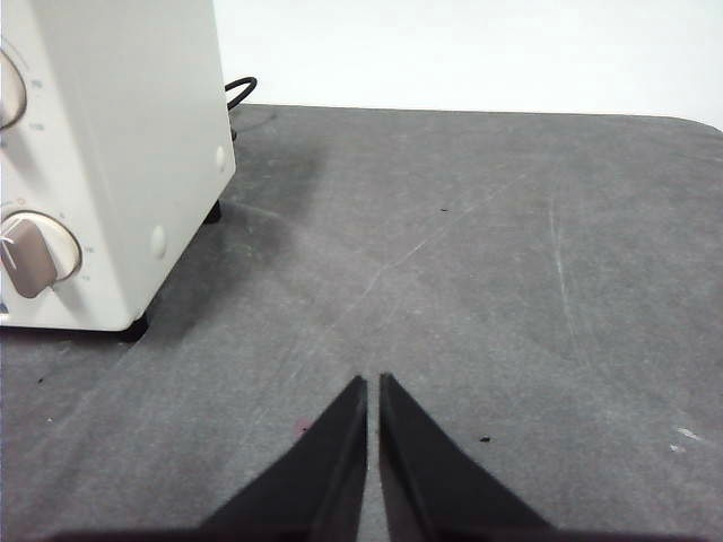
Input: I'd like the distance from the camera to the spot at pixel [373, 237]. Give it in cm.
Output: approx. 40.4 centimetres
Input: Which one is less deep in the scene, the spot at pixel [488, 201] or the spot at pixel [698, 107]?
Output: the spot at pixel [488, 201]
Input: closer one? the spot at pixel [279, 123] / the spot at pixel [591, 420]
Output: the spot at pixel [591, 420]
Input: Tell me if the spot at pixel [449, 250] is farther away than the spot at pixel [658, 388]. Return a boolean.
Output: true
